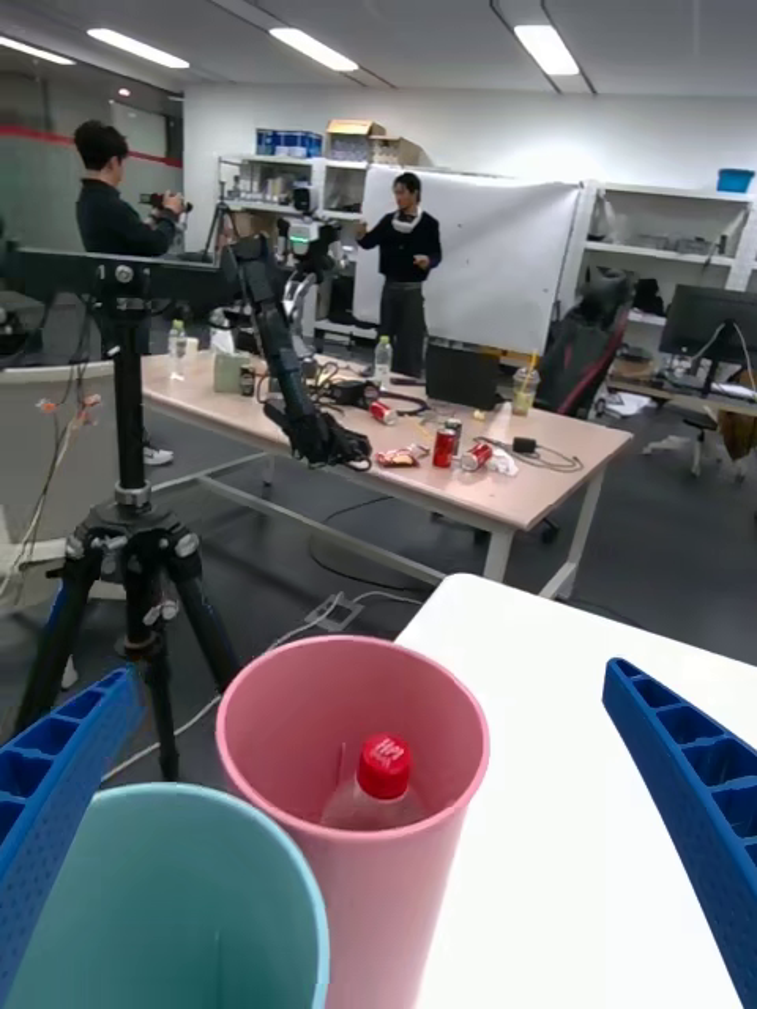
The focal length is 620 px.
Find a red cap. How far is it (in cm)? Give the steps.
Pixel: (382, 765)
Opposite edges: (378, 798), (391, 735)
Span in pixels = sqrt((391 - 378)^2 + (798 - 735)^2) = 64 px
Physical span: about 3.6 cm
Distance from the camera = focal length * physical span / span in pixels = 620 * 3.6 / 64 = 34.9 cm
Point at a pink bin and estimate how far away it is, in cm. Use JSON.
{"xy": [284, 733], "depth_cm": 44.3}
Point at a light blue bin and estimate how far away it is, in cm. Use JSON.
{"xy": [142, 894], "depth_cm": 32.3}
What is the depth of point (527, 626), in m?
0.88
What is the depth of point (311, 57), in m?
5.83
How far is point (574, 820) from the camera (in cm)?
58.5
